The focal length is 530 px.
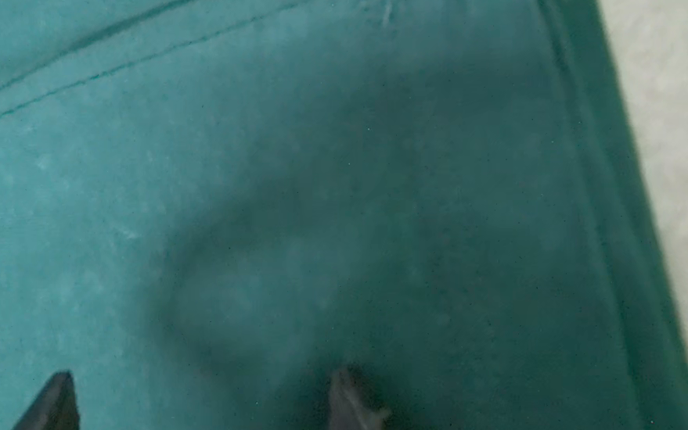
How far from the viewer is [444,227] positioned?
100 millimetres

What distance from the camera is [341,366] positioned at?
10.5cm

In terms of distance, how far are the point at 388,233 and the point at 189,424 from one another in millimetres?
55

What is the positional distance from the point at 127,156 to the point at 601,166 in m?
0.09

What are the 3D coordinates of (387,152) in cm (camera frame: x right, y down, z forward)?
(0.7, -1.1, 9.9)

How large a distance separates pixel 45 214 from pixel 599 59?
0.364 feet

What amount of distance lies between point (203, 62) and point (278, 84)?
0.02 metres

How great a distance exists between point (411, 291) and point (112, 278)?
0.06 meters

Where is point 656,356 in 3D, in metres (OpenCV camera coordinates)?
(0.044, 0.018, 0.098)

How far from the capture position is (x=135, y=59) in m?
0.10

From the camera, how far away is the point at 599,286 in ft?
0.32

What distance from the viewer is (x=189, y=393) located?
0.364 feet

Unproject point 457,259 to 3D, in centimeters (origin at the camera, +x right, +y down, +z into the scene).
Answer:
(1.8, 0.6, 10.0)

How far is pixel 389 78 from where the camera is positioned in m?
0.10

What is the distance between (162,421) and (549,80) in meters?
0.10

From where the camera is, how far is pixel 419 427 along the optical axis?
0.10 m

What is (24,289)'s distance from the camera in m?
0.11

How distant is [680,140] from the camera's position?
0.10 meters
